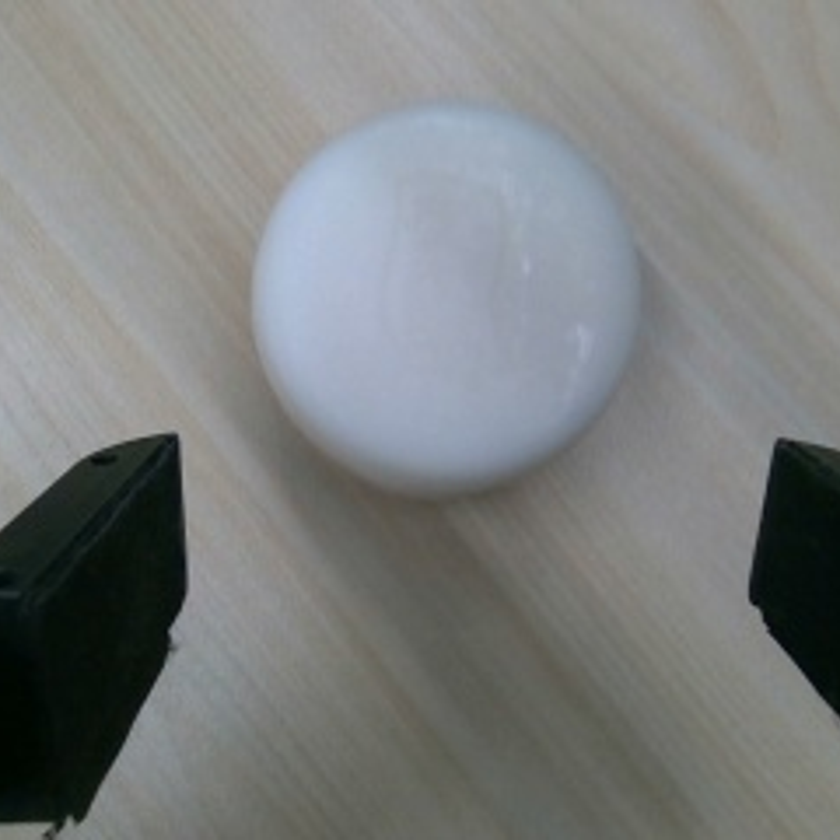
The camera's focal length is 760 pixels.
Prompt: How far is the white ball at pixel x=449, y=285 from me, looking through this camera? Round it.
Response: 12 cm.

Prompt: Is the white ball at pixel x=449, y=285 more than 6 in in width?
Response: Nope.

